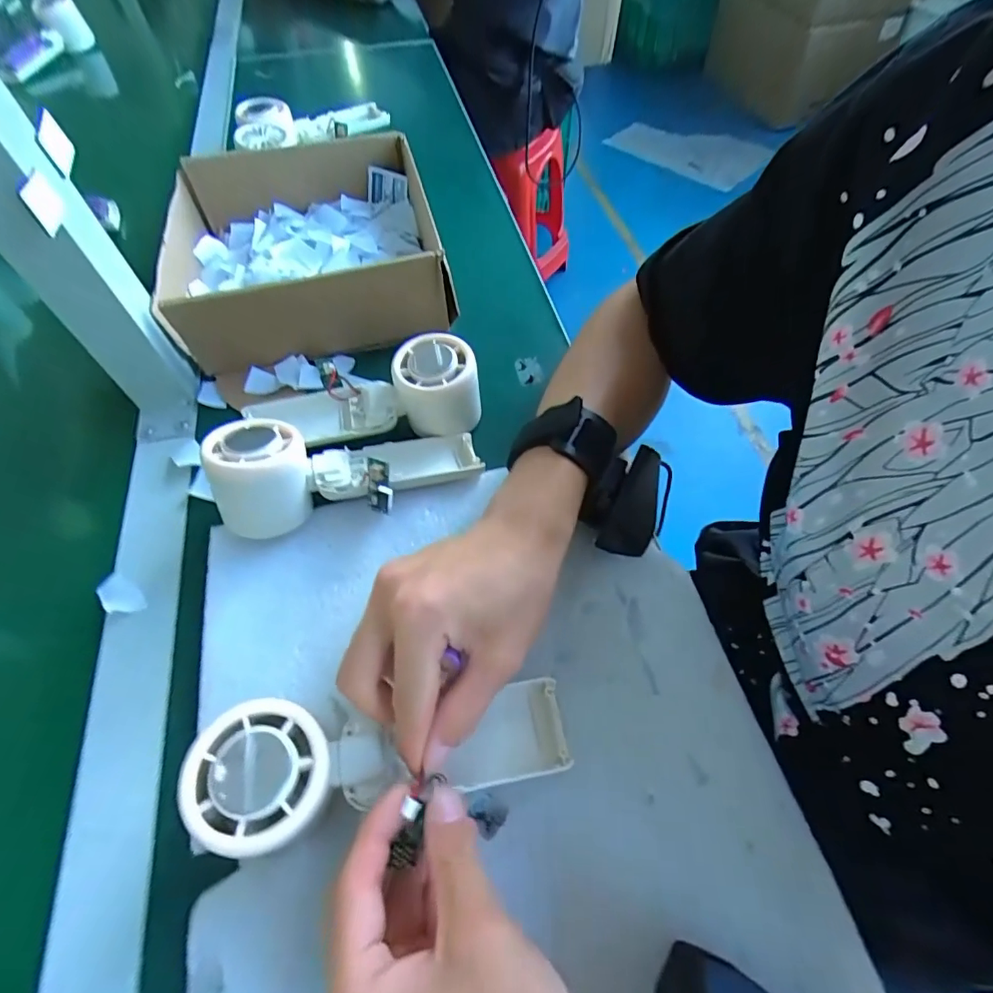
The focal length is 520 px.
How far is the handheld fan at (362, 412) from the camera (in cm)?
35.8
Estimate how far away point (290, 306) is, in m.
0.403
